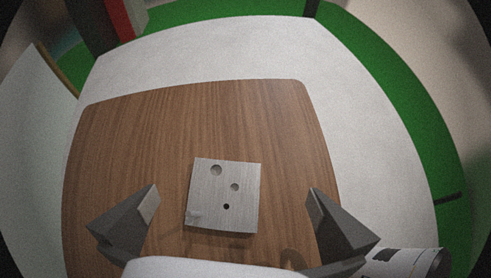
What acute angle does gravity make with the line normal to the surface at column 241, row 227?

0°.

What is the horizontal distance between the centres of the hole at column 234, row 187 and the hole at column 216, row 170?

2.6 cm.

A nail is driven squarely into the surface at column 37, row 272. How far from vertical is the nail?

90°.

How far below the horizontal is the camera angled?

64°.

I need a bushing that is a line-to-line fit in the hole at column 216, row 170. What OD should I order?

1.3 cm.

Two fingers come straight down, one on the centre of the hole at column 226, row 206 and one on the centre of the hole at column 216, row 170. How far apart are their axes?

3.9 cm.

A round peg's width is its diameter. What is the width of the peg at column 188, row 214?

0.5 cm.

